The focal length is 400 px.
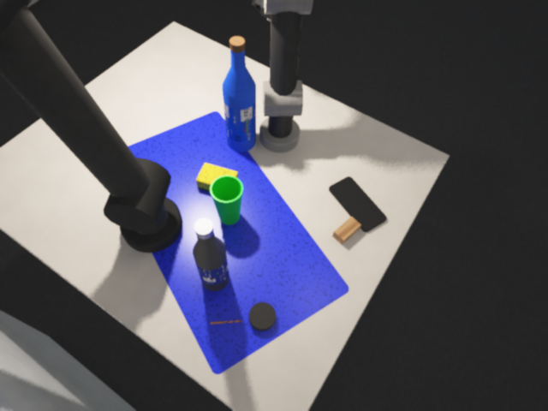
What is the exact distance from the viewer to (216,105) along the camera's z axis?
1.108m

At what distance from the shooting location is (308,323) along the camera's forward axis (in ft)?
2.636

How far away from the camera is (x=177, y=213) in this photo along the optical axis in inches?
34.74

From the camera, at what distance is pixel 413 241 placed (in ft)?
6.256

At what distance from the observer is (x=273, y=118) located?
37.76 inches

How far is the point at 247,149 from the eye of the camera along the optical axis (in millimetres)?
1021

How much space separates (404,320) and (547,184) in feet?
3.812

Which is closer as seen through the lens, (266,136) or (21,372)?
(21,372)

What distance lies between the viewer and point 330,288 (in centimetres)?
84.3

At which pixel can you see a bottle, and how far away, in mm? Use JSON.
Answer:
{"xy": [239, 100], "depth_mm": 873}

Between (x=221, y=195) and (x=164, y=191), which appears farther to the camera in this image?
(x=221, y=195)

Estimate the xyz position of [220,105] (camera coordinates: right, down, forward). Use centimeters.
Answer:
(-14.9, -27.9, 110.8)

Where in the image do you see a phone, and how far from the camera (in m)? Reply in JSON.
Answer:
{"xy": [357, 204], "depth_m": 0.947}

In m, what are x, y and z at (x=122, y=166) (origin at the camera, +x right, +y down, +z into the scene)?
(-0.258, -0.067, 0.677)

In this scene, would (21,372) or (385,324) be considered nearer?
(21,372)

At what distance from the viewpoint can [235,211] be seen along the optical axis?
0.858m

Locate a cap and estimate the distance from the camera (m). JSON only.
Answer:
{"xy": [262, 316], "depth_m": 0.789}

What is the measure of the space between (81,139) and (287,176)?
1.666ft

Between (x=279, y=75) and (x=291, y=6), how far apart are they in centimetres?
14.8

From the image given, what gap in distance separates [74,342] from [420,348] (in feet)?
4.647

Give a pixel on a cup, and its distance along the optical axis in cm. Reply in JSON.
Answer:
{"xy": [227, 193], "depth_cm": 88.9}
